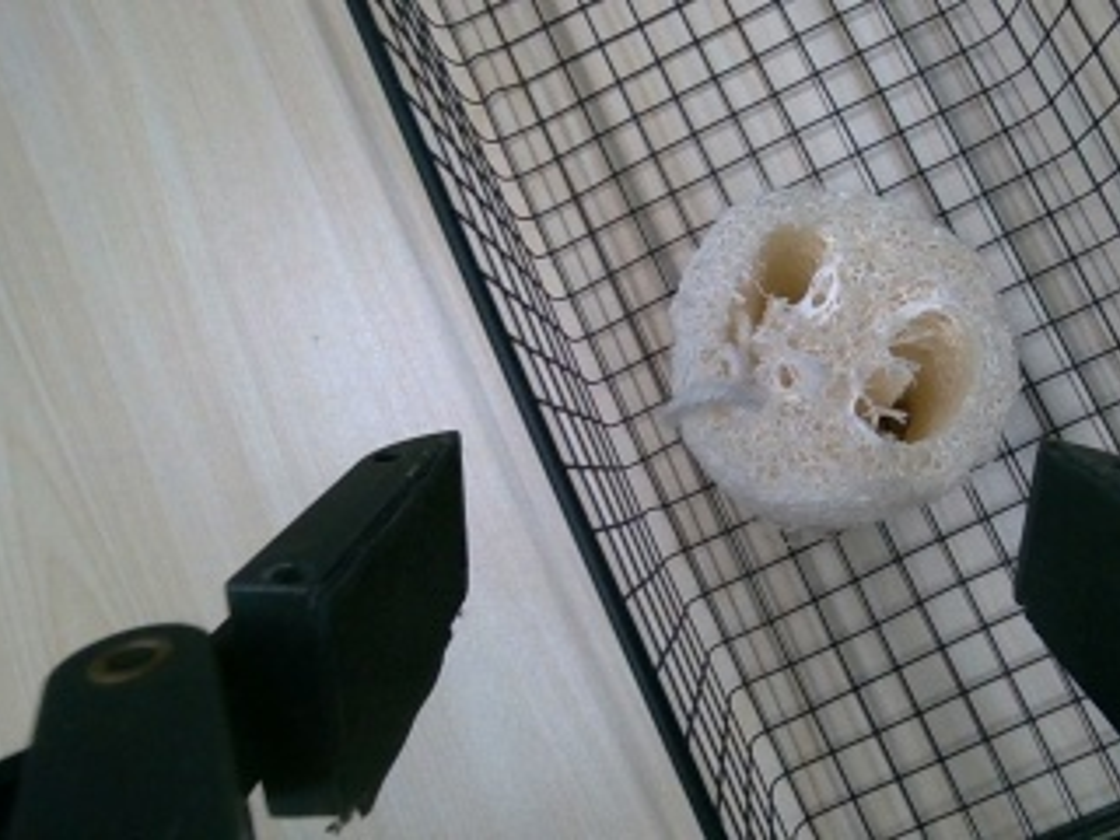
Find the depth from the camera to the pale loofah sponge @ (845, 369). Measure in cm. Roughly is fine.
Around 13 centimeters.
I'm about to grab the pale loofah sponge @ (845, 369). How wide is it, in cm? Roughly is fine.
Around 6 centimeters.
